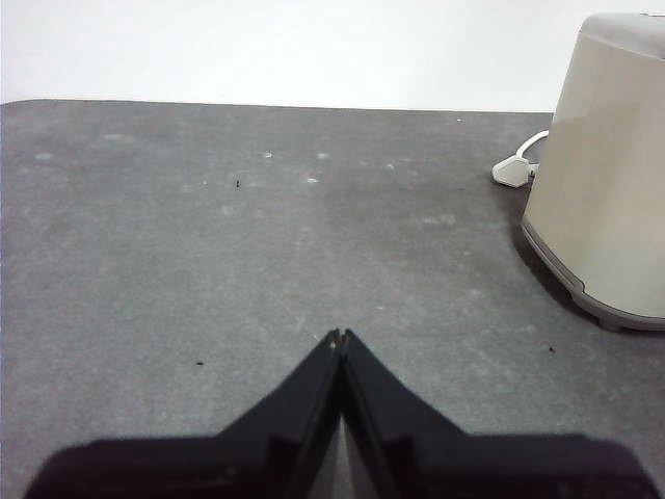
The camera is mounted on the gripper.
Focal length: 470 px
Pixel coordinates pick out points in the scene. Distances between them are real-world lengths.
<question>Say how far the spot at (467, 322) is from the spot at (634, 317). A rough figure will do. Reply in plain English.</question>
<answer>My estimate is 0.10 m.</answer>
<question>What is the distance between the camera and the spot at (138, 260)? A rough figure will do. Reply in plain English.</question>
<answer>Maybe 0.36 m.</answer>
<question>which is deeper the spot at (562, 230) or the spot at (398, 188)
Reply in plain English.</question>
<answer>The spot at (398, 188) is the farther one.</answer>
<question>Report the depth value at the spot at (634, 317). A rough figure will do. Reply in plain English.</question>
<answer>About 0.30 m.</answer>
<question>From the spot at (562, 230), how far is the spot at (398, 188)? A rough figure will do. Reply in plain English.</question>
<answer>approx 0.19 m</answer>
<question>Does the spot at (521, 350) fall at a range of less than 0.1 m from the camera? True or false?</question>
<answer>False.</answer>
